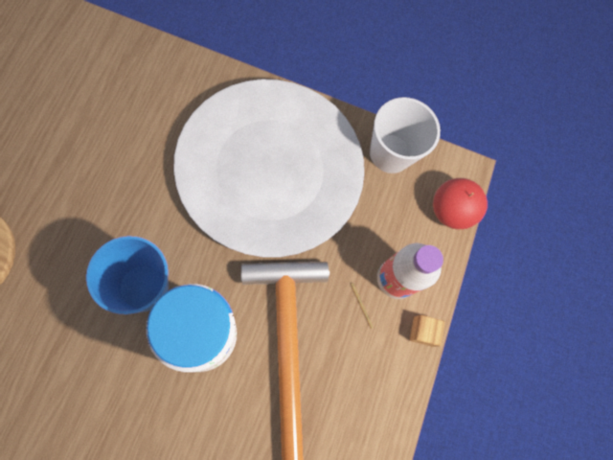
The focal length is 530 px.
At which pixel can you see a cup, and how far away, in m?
(127, 275), 0.663 m

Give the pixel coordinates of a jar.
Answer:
(192, 329)

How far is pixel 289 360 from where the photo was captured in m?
0.637

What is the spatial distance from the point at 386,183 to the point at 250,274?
0.767ft

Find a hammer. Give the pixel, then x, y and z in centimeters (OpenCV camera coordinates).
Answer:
(287, 339), at (-2.3, 13.4, 64.3)

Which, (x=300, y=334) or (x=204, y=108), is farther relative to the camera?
(x=204, y=108)

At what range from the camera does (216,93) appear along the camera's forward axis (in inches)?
28.46

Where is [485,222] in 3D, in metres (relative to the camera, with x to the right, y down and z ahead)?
(0.513, -0.021, 1.509)

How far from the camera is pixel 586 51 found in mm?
1705

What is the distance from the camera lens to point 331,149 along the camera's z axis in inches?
28.87

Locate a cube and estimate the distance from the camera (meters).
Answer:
(427, 331), 0.659 meters

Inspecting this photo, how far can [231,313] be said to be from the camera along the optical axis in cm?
54.5

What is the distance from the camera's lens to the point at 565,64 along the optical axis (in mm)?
1682

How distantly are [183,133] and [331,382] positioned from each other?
0.378 meters

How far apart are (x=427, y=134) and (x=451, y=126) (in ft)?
3.069

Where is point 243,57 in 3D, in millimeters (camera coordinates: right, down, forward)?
(-186, -514, 1560)

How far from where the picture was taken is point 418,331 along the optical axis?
65.9 cm

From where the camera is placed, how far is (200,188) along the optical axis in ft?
2.279

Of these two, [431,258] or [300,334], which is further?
[300,334]

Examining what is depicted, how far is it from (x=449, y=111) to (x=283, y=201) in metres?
1.044

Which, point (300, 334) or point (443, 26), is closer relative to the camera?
point (300, 334)
